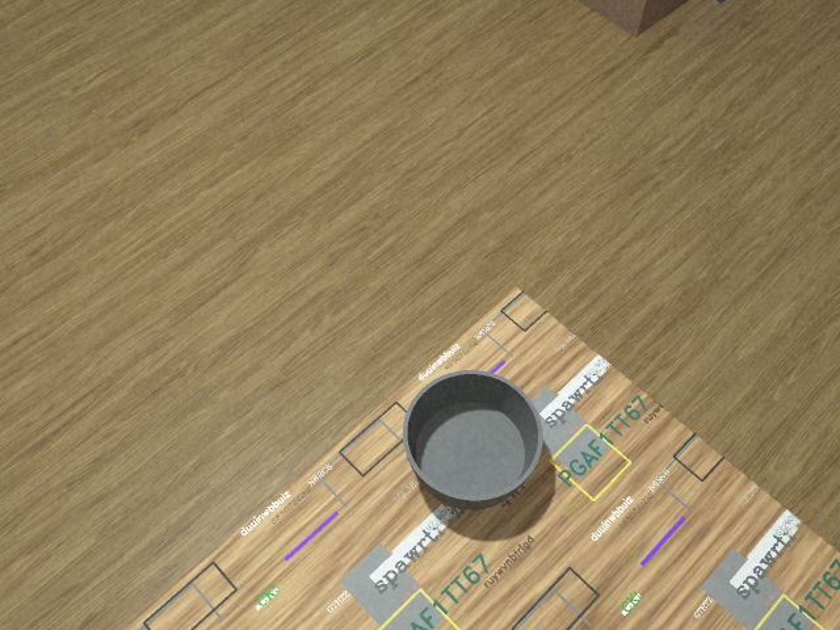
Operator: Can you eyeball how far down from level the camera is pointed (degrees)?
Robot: 60
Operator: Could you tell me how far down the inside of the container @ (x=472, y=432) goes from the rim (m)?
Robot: 0.036
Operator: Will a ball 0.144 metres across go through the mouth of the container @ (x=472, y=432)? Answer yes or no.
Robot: no
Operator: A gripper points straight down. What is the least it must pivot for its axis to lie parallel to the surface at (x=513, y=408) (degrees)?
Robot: 10
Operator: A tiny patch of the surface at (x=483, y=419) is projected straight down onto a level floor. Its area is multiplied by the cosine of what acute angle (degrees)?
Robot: 0
